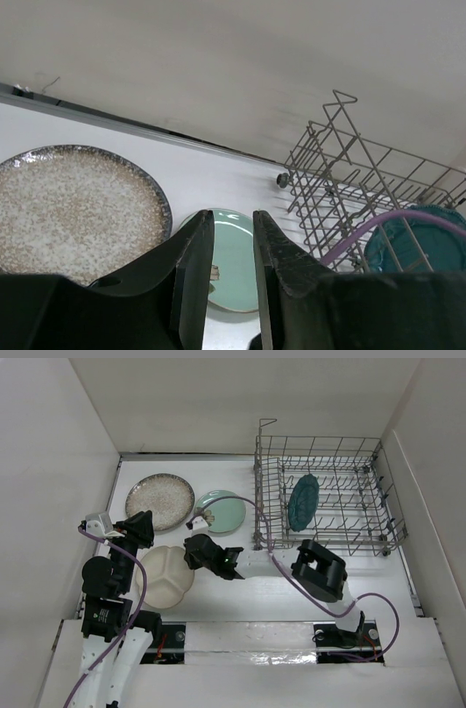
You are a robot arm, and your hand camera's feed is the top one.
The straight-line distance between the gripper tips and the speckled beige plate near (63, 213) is 44.3 cm.
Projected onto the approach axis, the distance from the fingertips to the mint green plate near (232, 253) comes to 18.6 cm.
